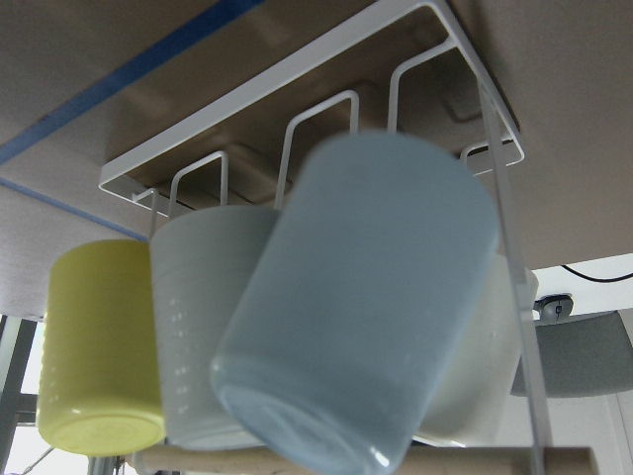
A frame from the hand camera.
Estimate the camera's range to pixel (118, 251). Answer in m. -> 0.220m
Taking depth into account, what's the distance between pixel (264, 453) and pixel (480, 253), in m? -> 0.137m
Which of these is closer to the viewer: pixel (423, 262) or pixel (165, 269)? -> pixel (423, 262)
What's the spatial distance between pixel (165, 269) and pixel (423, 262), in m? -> 0.099m
